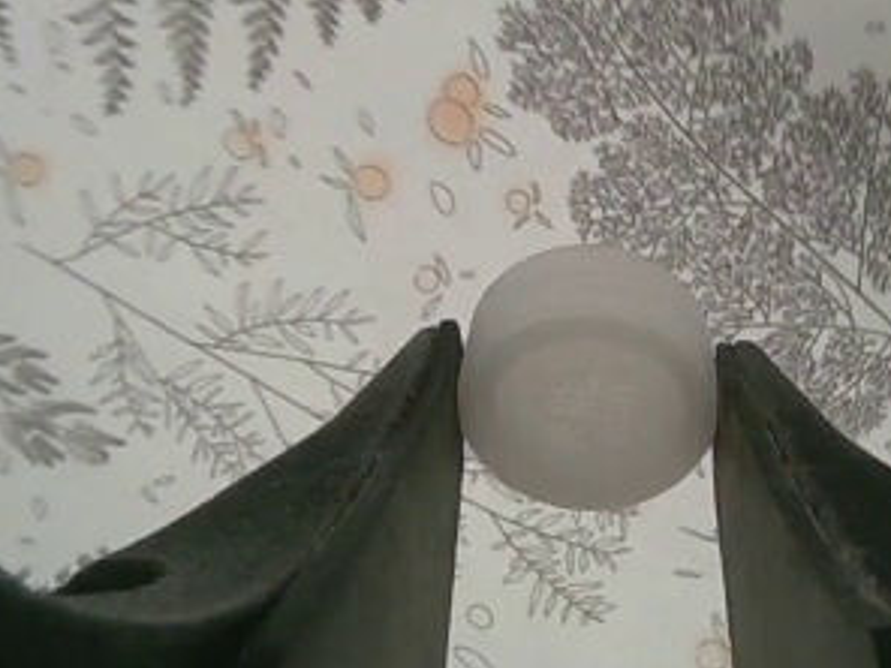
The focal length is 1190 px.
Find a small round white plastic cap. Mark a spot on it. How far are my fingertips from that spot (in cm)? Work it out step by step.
Where the fingertips would meet: pixel (591, 361), depth ≈ 14.9 cm
Small round white plastic cap: pixel (588, 407), depth ≈ 14.2 cm
Forward = object depth - fingertip depth = 14.2 - 14.9 = -0.7 cm
Right of the fingertips ≈ 0.0 cm
Down from the fingertips ≈ 0.5 cm
Straight-line distance = √(forward² + right² + down²) = √((-0.7)² + 0.0² + 0.5²) = 0.9 cm
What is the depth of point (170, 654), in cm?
4.8
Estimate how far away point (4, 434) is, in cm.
29.8
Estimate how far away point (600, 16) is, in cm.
27.0
